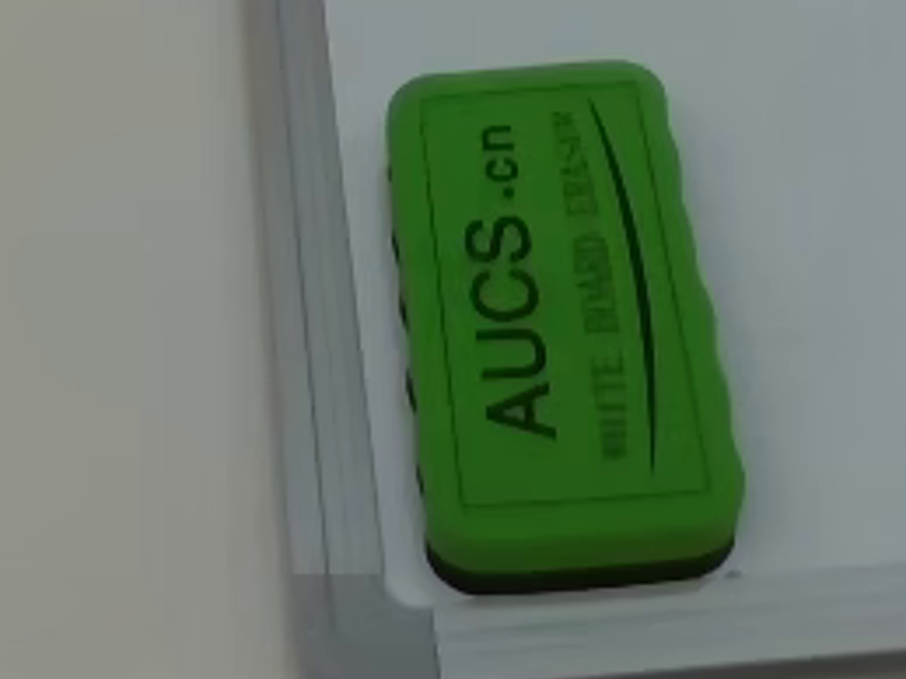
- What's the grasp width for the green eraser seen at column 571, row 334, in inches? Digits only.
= 2.3
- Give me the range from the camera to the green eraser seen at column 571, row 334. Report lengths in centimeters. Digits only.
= 40.1
